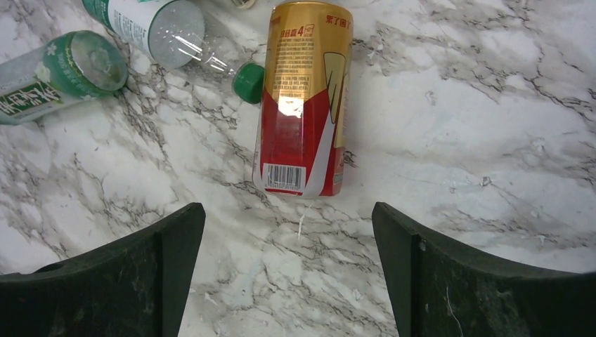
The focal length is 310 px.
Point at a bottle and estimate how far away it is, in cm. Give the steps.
Position in the image: (73, 70)
Edges: (47, 43), (67, 105)
Span in the image = sqrt((67 - 47)^2 + (105 - 43)^2) = 65 px
True span: about 6.1 cm
Depth = focal length * true span / span in the image = 310 * 6.1 / 65 = 29.1 cm
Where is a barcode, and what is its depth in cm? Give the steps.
Position in the image: (286, 177)
Edges: (265, 175), (305, 179)
Span in the image = sqrt((305 - 265)^2 + (179 - 175)^2) = 40 px
True span: about 3.0 cm
Depth = focal length * true span / span in the image = 310 * 3.0 / 40 = 23.2 cm
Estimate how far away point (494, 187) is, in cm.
23.7
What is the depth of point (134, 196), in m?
0.346
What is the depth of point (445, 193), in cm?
24.8
